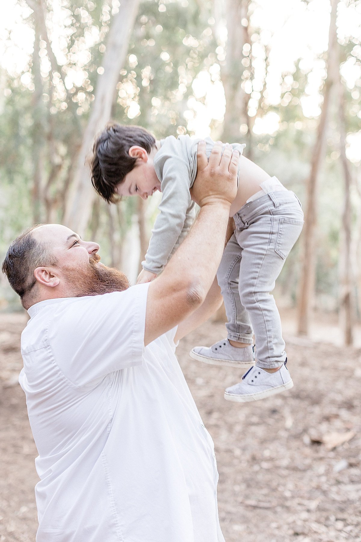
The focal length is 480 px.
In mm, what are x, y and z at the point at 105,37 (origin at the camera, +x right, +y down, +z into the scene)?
(-1489, -4634, 9562)

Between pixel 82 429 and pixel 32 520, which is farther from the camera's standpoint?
pixel 32 520

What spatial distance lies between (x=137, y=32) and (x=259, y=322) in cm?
989

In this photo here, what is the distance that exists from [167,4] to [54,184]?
15.7 ft

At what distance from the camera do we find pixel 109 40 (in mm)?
6348

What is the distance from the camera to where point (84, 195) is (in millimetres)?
5930

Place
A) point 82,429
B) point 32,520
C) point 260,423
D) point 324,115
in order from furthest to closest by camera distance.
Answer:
point 324,115 > point 260,423 > point 32,520 > point 82,429

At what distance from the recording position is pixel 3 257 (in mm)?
13523

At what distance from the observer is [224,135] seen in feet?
30.9

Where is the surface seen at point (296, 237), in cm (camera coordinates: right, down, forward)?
(46, -13, 191)

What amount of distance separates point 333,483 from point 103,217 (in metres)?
10.9

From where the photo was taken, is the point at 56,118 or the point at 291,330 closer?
the point at 56,118

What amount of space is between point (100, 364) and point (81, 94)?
910 centimetres

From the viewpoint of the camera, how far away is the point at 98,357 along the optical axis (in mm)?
1399

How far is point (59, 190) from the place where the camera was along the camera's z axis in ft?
36.4

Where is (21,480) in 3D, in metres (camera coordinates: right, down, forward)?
(-1.32, 1.73, 4.00)

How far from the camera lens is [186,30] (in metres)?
10.5

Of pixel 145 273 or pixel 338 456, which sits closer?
pixel 145 273

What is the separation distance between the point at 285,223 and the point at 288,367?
4608mm

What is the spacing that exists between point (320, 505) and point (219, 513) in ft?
2.39

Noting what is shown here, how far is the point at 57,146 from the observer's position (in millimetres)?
10438

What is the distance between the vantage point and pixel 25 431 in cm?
500

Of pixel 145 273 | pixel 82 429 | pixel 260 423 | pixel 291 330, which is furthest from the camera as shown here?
pixel 291 330
